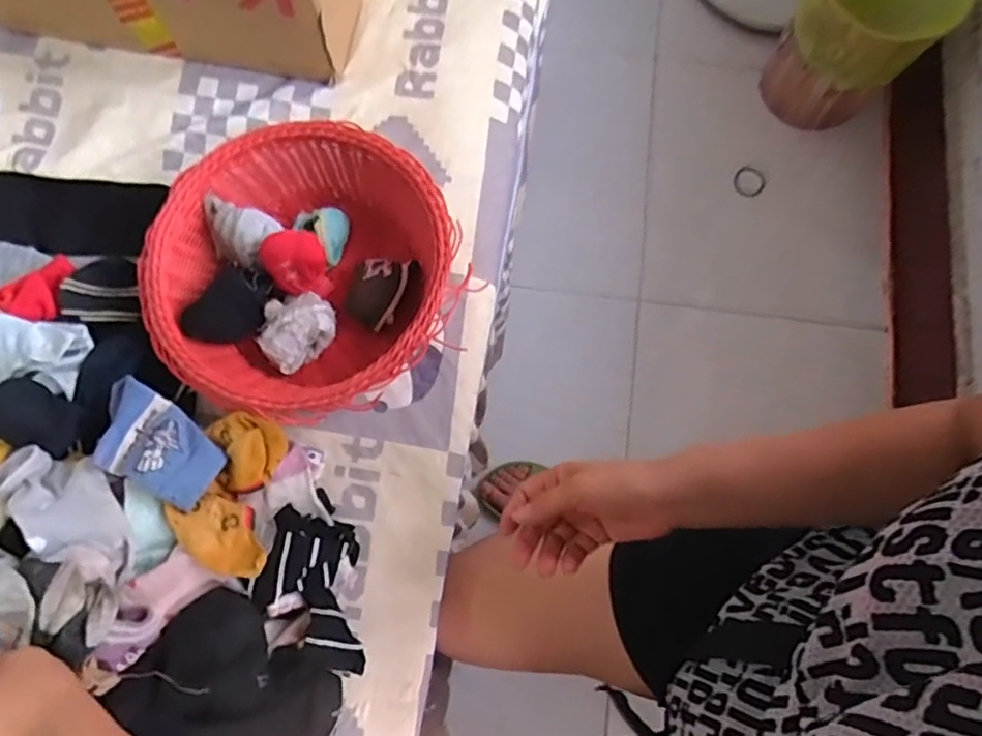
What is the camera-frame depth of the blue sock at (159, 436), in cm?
55.0
